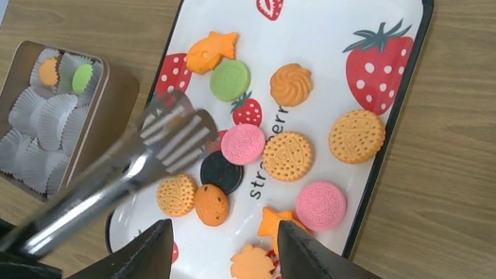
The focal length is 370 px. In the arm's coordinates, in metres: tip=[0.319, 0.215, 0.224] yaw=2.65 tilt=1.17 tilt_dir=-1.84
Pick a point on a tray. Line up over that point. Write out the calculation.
Tray: pixel (328, 3)
Spot straight below the gripper: (330, 254)
Offset right in the picture ≈ 0.019 m
Offset up in the picture ≈ 0.236 m
Picture right, in the arm's axes = (cos(yaw), sin(yaw)) = (cos(2.65), sin(2.65)) = (-0.882, 0.472)
Picture up, in the arm's axes = (-sin(yaw), cos(yaw)) = (-0.472, -0.882)
Move = offset right × picture right + offset up × picture up = 0.019 × (-0.882, 0.472) + 0.236 × (-0.472, -0.882) = (-0.128, -0.199) m
Goal = tip + move = (0.319, 0.215) + (-0.128, -0.199) = (0.191, 0.016) m
Length of the move = √((-0.128)² + (-0.199)²) = 0.237 m
Lined up before the move (within 0.02 m)? 0.237 ≥ 0.02, so no
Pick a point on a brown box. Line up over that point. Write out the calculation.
Brown box: pixel (116, 93)
Spot straight below the gripper: (330, 254)
Offset right in the picture ≈ -0.222 m
Offset up in the picture ≈ 0.188 m
Picture right, in the arm's axes = (cos(yaw), sin(yaw)) = (cos(2.65), sin(2.65)) = (-0.882, 0.472)
Picture up, in the arm's axes = (-sin(yaw), cos(yaw)) = (-0.472, -0.882)
Move = offset right × picture right + offset up × picture up = -0.222 × (-0.882, 0.472) + 0.188 × (-0.472, -0.882) = (0.107, -0.271) m
Goal = tip + move = (0.319, 0.215) + (0.107, -0.271) = (0.426, -0.056) m
Length of the move = √(0.107² + (-0.271)²) = 0.291 m
Lined up before the move (within 0.02 m)? 0.291 ≥ 0.02, so no
